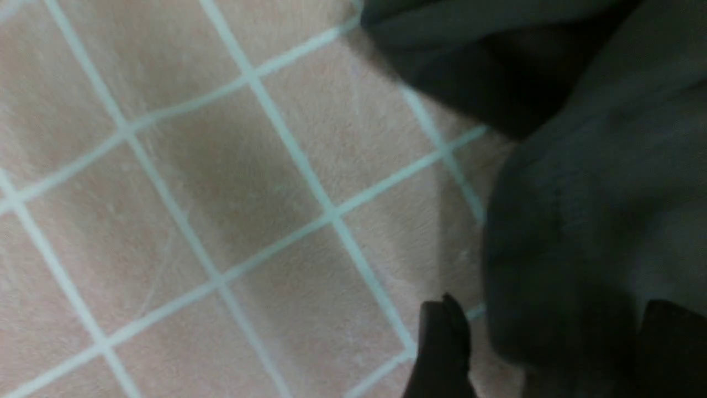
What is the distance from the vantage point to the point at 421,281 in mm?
159

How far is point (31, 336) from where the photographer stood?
0.492 feet

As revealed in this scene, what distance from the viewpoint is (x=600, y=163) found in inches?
5.87

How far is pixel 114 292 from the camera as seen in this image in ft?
0.50

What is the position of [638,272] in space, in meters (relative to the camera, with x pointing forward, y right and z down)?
(0.145, 0.079, 0.018)

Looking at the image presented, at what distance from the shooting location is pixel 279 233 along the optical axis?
156 mm

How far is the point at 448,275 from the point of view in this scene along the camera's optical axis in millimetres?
159

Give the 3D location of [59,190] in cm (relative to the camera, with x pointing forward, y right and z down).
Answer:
(15.2, -9.2, -0.5)

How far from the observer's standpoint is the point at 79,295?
0.15m

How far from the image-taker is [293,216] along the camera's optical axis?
0.513 feet

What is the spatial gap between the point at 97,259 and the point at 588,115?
0.496 ft

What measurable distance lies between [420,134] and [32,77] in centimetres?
11.9

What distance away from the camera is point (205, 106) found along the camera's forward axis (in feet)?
0.51

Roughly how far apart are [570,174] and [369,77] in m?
0.07

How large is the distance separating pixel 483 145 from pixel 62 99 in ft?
0.43

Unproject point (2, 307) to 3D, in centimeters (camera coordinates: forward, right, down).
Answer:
(15.0, -10.8, 3.0)

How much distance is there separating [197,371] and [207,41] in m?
0.10

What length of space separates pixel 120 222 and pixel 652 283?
6.22 inches
